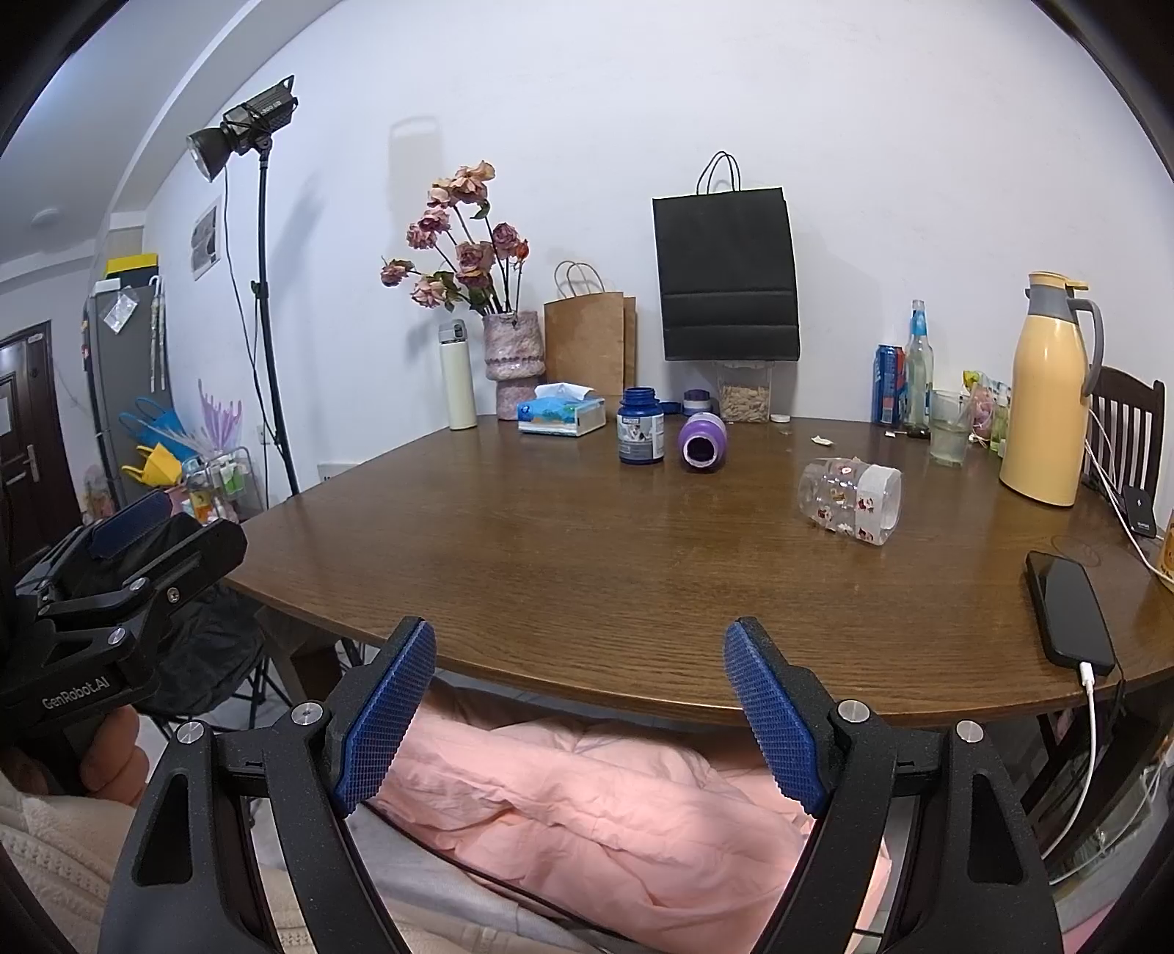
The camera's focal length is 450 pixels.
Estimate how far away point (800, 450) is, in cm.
61.1
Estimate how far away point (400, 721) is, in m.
0.08
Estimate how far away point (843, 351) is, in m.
0.76
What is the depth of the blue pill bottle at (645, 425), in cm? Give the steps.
Actual span ≈ 6.2 cm
Opposite edges: (616, 427), (663, 425)
Apparent span = sqrt((663 - 616)^2 + (427 - 425)^2) = 47 px
Distance from the camera = focal length * actual span / apparent span = 450 * 6.2 / 47 = 59.4 cm
